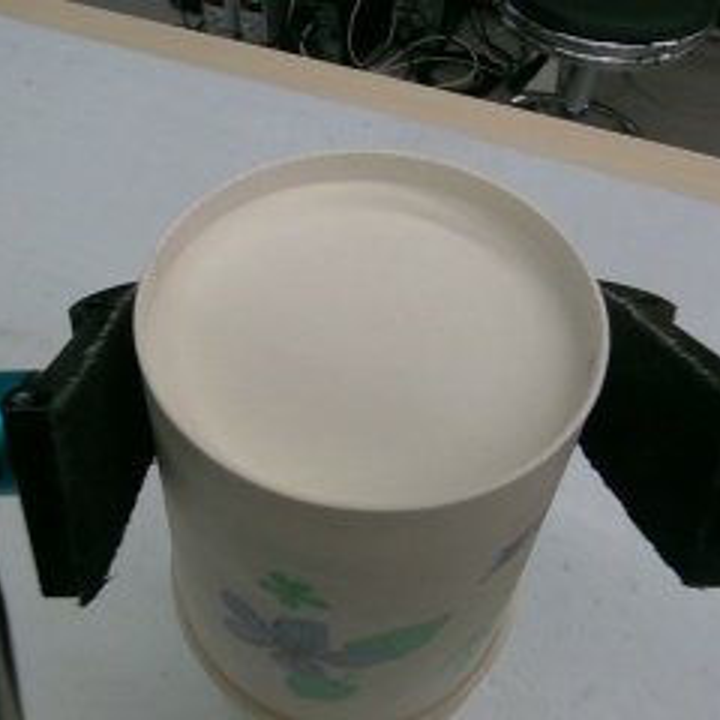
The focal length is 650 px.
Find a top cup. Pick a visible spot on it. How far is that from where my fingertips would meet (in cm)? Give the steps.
Where the fingertips would meet: at (363, 397), depth ~ 11.2 cm
Top cup: at (367, 346), depth ~ 8.9 cm
Forward = object depth - fingertip depth = 8.9 - 11.2 = -2.3 cm
Right of the fingertips ~ -0.1 cm
Down from the fingertips ~ -0.8 cm
Distance = sqrt(forward**2 + right**2 + down**2) = sqrt((-2.3)**2 + (-0.1)**2 + (-0.8)**2) = 2.4 cm
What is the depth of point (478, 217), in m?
0.102
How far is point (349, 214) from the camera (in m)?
0.103
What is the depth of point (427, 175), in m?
0.105
